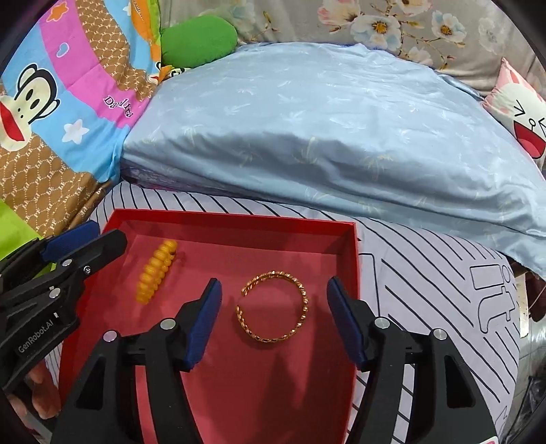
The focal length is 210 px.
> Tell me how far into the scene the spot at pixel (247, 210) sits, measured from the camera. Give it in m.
Approximately 0.225 m.
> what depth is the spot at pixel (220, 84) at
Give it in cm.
Approximately 39.1 cm.
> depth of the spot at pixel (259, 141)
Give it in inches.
Approximately 10.1 in.
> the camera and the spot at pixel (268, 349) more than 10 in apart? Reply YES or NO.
NO.
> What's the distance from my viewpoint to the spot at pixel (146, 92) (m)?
Approximately 0.394 m.
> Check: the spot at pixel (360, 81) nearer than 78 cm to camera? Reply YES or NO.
YES.
